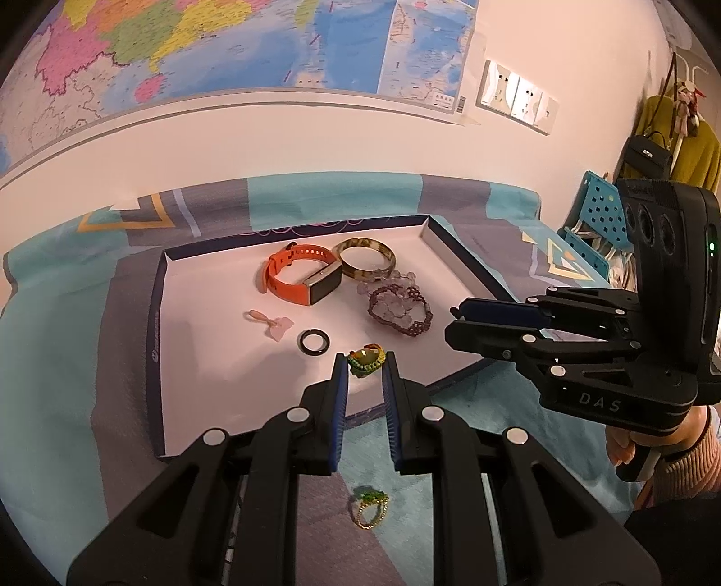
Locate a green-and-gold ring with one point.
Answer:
(370, 507)

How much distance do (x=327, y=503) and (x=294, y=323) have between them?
0.14m

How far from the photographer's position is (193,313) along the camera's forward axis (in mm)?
198

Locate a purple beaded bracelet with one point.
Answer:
(401, 311)

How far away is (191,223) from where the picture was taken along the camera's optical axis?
0.29 m

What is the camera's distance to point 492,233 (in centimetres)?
38.9

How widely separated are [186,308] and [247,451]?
0.18 metres

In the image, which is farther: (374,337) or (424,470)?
(374,337)

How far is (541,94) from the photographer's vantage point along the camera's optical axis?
35.5cm

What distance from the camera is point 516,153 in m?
0.45

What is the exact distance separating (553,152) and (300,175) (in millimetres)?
594

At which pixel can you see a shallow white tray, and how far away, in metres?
(189, 343), 0.178 metres

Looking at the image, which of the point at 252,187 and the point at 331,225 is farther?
the point at 252,187

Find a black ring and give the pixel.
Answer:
(314,341)

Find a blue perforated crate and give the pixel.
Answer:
(600, 212)

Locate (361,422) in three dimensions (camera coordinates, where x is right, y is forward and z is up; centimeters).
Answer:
(-0.1, 15.5, -8.0)

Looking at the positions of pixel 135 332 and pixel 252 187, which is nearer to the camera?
pixel 135 332

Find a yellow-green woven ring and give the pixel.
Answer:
(366,359)

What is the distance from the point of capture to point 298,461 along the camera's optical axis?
64mm

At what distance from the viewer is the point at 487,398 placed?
191 mm

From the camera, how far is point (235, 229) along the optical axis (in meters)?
0.31

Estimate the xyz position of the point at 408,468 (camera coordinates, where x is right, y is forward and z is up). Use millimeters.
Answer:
(13, 66, -50)

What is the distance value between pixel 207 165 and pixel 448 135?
1.144 ft
